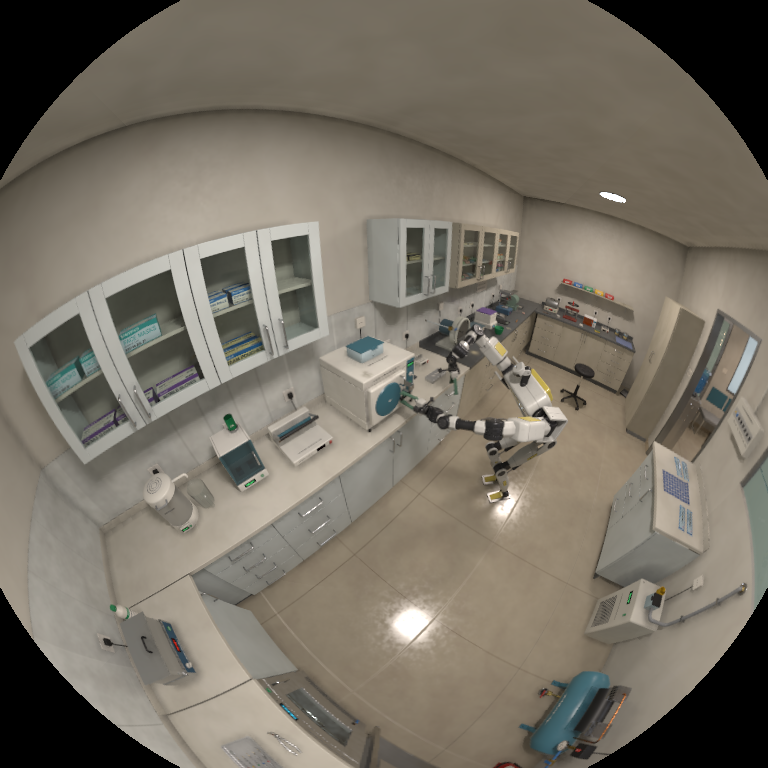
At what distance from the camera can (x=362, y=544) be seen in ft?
5.956

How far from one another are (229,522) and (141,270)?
1.239 m

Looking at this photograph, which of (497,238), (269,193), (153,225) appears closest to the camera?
(153,225)

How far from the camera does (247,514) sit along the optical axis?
113.8cm

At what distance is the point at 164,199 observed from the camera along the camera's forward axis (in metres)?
0.653

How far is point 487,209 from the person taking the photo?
8.592ft

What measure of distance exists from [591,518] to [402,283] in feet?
8.918

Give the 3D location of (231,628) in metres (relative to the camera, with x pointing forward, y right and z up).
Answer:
(0.764, -0.795, -1.275)

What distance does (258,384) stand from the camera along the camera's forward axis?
1.467 m

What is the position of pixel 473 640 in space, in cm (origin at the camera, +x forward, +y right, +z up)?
(110.5, 61.6, -176.6)

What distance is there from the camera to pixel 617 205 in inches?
69.67

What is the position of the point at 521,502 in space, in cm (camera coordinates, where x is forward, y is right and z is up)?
(203.1, 127.8, -110.1)

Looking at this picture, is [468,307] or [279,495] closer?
[279,495]

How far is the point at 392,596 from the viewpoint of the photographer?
145.3cm

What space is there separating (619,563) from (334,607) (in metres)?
2.153

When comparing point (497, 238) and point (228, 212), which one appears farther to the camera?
point (497, 238)

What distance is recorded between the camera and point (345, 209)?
4.555ft

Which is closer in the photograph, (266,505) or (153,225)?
(153,225)

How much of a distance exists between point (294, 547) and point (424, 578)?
976 mm

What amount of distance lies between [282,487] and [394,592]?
1.150 m

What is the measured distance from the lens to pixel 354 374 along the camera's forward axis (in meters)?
1.505

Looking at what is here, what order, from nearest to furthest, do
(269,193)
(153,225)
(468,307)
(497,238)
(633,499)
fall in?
(153,225) < (269,193) < (633,499) < (497,238) < (468,307)

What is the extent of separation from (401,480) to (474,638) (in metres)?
1.560
